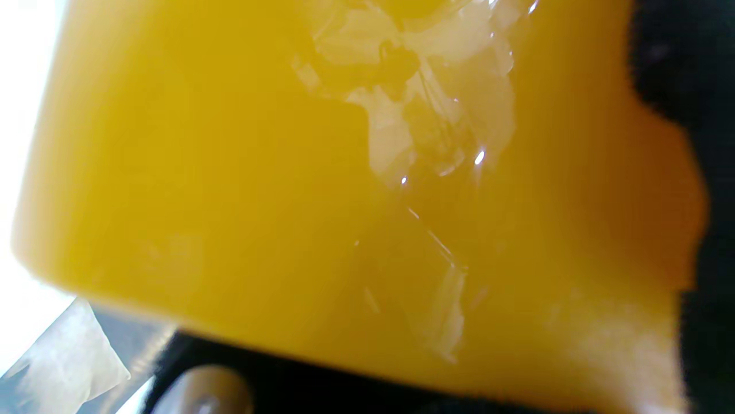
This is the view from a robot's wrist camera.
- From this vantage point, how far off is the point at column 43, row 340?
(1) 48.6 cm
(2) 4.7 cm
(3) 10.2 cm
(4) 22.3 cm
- (1)
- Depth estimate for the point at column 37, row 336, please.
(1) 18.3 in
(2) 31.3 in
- (1)
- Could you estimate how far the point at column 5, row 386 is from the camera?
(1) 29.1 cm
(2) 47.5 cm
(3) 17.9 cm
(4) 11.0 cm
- (2)
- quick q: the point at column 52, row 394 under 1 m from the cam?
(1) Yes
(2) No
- (1)
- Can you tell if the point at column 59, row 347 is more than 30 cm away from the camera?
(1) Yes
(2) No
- (1)
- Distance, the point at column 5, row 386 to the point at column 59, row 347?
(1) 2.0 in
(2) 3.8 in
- (2)
